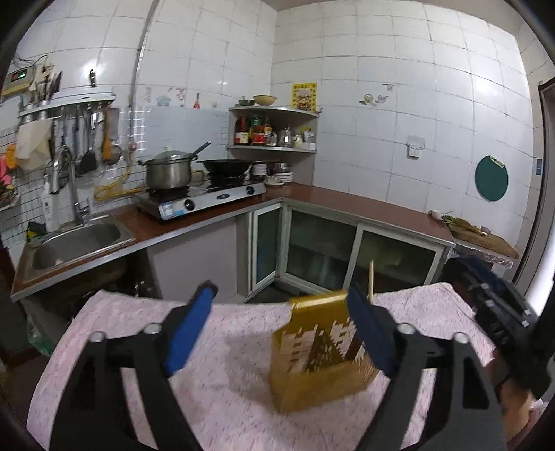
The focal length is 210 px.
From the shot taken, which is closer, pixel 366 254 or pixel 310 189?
pixel 366 254

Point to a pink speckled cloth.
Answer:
(114, 333)

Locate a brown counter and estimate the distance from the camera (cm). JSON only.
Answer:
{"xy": [364, 205], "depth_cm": 137.2}

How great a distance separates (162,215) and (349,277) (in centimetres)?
109.3

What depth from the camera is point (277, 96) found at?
5.818 ft

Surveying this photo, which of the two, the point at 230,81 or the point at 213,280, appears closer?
the point at 213,280

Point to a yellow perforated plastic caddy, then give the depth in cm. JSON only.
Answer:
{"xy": [323, 354], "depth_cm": 26.6}

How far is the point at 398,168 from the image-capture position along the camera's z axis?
4.605 feet

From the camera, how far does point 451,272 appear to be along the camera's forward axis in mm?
1060

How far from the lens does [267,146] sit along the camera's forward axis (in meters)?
1.565

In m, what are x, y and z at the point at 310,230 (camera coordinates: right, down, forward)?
(0.215, 0.014, 1.386)

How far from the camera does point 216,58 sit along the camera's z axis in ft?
3.915

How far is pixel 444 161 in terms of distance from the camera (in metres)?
1.167

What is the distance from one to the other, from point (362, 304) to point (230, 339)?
0.338 meters

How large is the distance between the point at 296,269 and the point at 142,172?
1243 mm

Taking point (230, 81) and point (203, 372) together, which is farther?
point (230, 81)

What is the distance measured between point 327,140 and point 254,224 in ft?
3.288

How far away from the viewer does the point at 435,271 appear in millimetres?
927

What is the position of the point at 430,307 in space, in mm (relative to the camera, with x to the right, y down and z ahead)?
(407, 213, 433)

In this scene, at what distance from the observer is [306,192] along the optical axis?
1579mm
